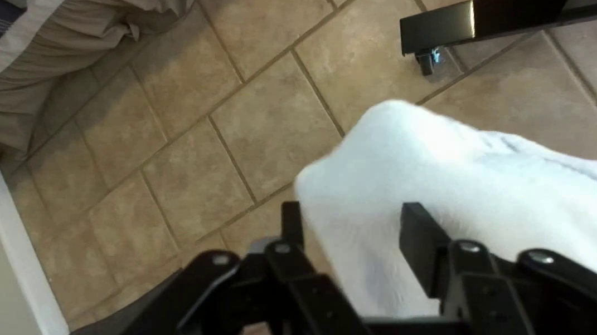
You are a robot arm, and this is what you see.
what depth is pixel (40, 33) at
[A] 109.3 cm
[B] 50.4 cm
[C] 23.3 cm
[A] 109.3 cm
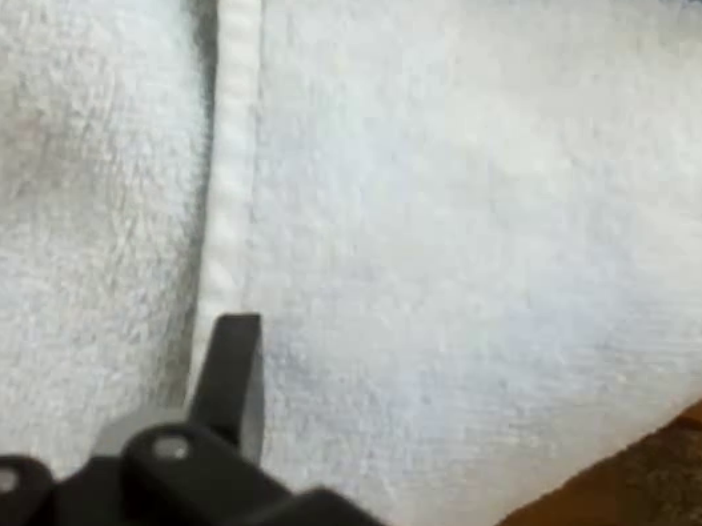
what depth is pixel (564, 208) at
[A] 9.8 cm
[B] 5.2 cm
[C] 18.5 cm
[C] 18.5 cm
